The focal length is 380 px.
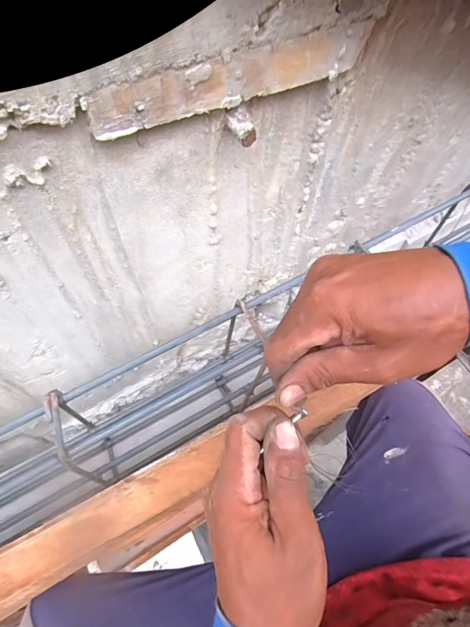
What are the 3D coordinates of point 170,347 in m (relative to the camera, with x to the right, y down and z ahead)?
(-0.068, 0.035, 0.396)

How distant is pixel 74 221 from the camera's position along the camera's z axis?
29.9 centimetres

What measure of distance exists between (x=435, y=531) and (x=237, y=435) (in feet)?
1.317

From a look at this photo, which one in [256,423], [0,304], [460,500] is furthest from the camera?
[460,500]

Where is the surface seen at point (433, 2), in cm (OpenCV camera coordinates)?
(17.3, -27.1, 33.0)

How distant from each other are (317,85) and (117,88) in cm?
19.5

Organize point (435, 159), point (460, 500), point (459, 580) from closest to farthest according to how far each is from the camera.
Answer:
point (459, 580)
point (460, 500)
point (435, 159)

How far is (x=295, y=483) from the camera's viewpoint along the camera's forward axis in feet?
0.720

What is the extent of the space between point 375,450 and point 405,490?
0.063m

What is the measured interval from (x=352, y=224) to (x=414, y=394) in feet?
0.953

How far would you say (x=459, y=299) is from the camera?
19.1 centimetres

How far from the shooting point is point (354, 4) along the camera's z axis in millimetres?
281

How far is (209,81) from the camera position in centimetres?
26.7

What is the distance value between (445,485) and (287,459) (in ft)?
1.290

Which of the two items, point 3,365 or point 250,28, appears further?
point 3,365

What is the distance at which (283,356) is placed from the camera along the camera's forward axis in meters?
0.217

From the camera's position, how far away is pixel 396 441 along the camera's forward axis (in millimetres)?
559

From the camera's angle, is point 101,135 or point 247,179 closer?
point 101,135

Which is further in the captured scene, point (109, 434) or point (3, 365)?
point (109, 434)

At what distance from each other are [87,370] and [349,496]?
388 mm

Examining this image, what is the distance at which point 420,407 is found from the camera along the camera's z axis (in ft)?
1.940

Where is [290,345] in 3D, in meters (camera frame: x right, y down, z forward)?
(0.032, 0.018, 0.214)

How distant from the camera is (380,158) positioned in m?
0.483
